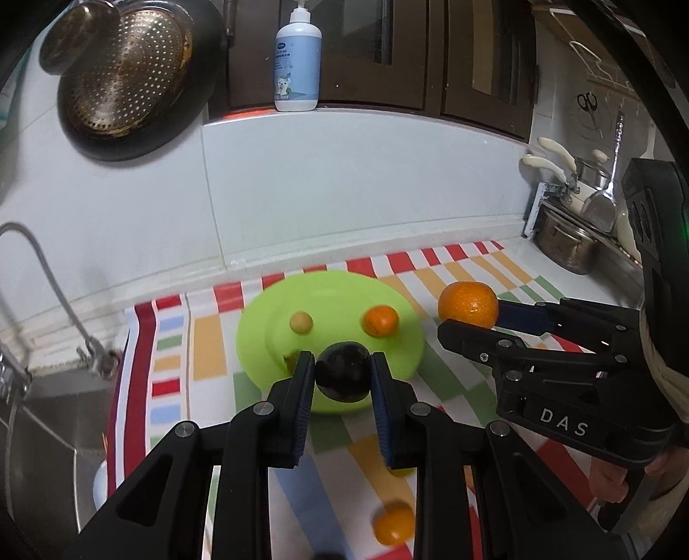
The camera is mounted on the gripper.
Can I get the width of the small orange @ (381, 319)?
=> Around 44 mm, I'd say.
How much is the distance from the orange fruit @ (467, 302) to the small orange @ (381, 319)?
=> Around 158 mm, point to point.
